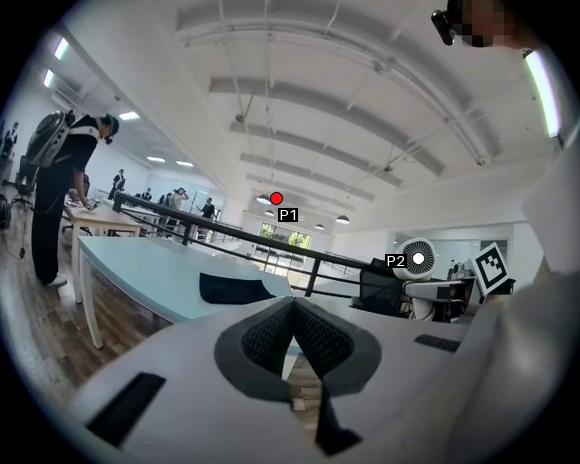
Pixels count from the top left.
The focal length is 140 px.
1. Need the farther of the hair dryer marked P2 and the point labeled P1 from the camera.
My answer is the point labeled P1.
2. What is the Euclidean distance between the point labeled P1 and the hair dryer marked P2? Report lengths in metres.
Looks like 5.95 metres.
